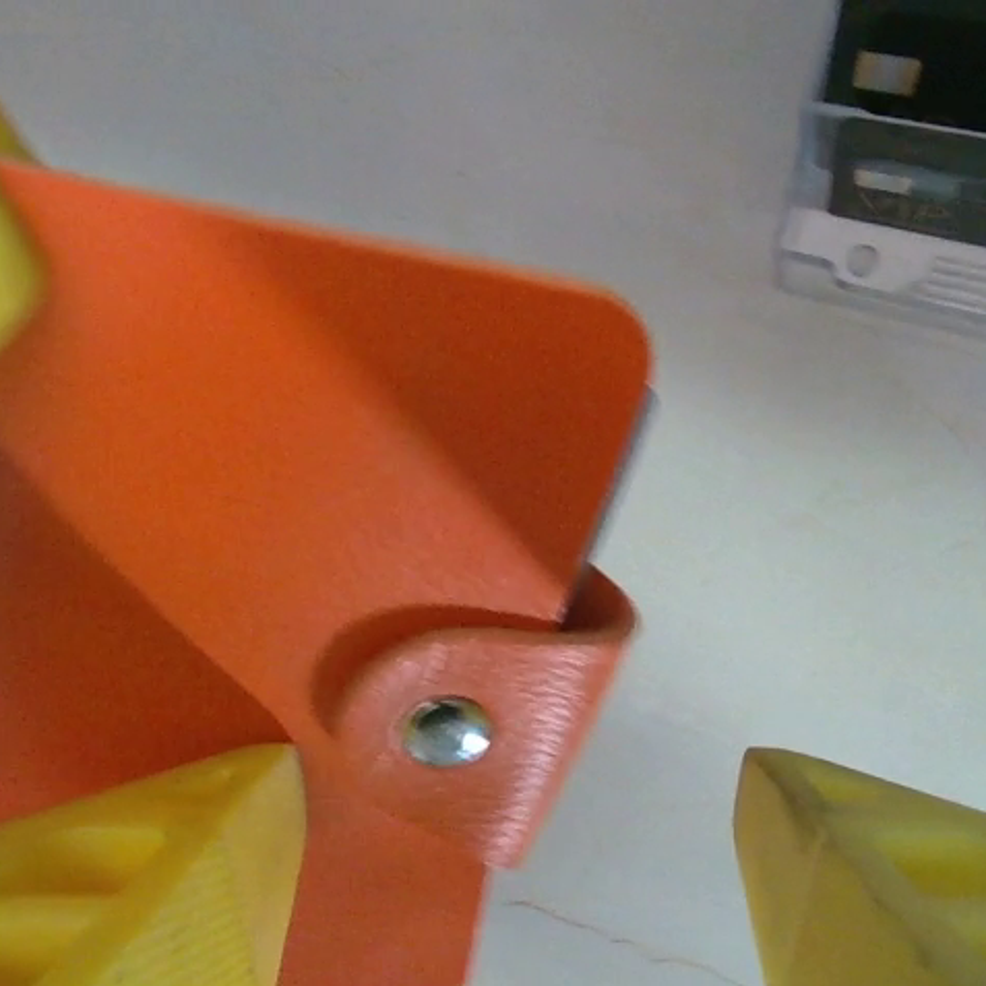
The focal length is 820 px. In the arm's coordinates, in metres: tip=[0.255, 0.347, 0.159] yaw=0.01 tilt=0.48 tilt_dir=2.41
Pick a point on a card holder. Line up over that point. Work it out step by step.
Card holder: pixel (267, 476)
Spot straight below the gripper: (522, 786)
Gap right in the picture ≈ -0.014 m
Gap up in the picture ≈ 0.038 m
Picture right, in the arm's axes = (cos(yaw), sin(yaw)) = (cos(0.01), sin(0.01)) = (1.000, 0.010)
Picture up, in the arm's axes = (-sin(yaw), cos(yaw)) = (-0.010, 1.000)
Move = gap right × picture right + gap up × picture up = -0.014 × (1.000, 0.010) + 0.038 × (-0.010, 1.000) = (-0.014, 0.038) m
Target = tip + move = (0.255, 0.347) + (-0.014, 0.038) = (0.241, 0.385) m
Distance to move = √((-0.014)² + 0.038²) = 0.040 m
Lined up before moving (within 0.02 m)? 0.040 ≥ 0.02, so no
